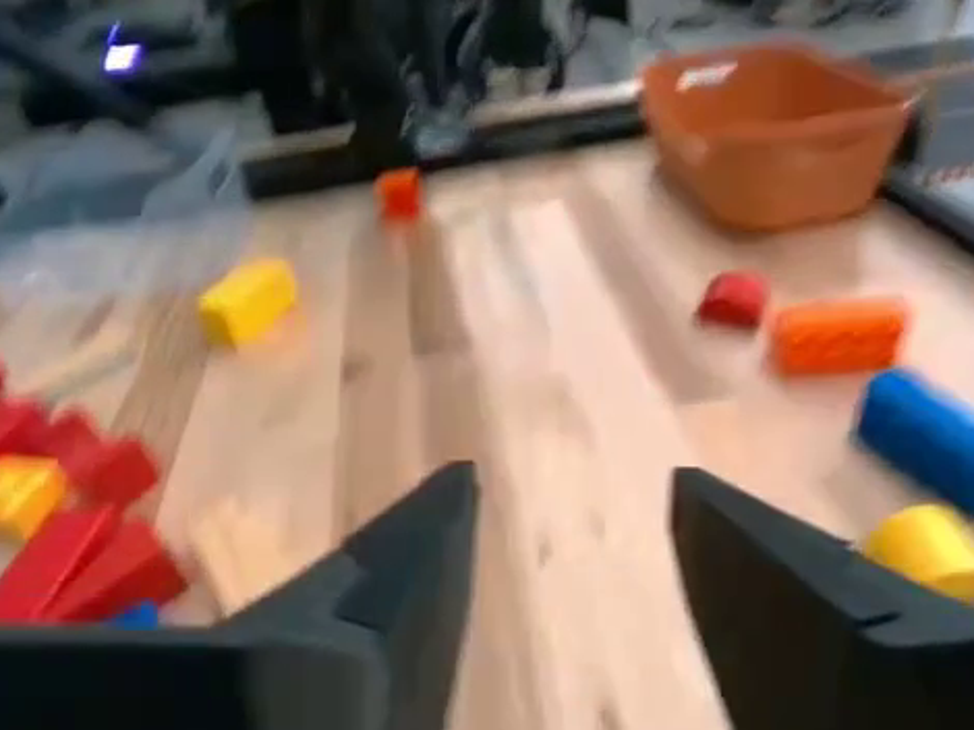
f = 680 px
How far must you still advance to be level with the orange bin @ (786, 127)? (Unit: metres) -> 0.357 metres
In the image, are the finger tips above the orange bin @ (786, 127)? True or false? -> False
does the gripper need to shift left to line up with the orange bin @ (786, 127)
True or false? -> False
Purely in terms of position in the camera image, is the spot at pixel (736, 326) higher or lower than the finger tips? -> Higher
